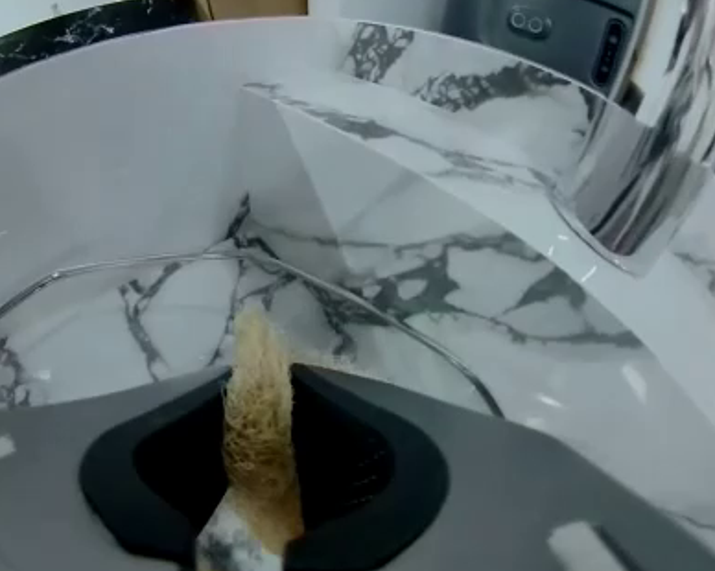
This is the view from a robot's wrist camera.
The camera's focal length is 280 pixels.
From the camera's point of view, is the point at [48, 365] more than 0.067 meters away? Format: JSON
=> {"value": true}
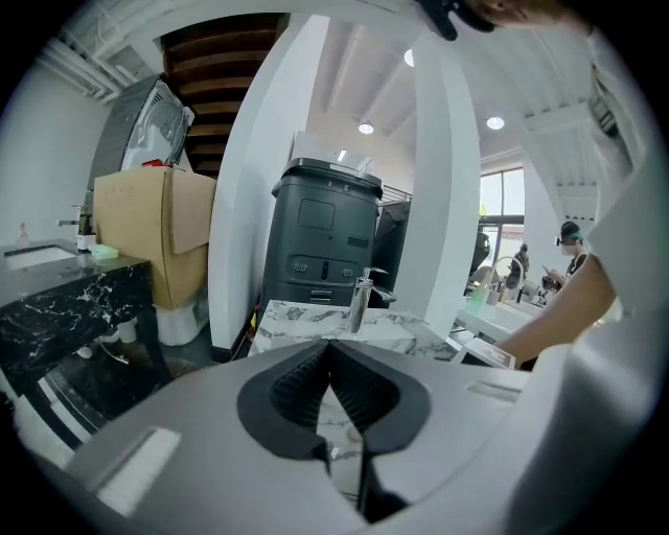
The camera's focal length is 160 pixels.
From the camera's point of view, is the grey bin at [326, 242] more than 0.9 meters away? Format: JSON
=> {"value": false}
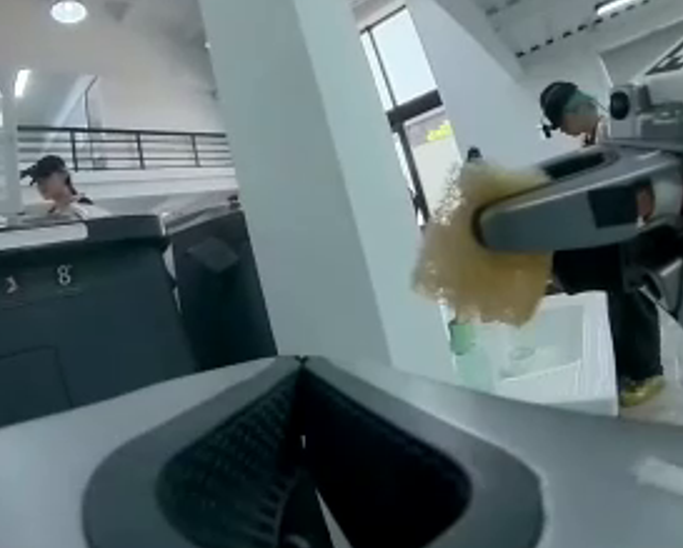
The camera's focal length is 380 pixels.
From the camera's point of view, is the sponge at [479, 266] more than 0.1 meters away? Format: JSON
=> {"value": true}
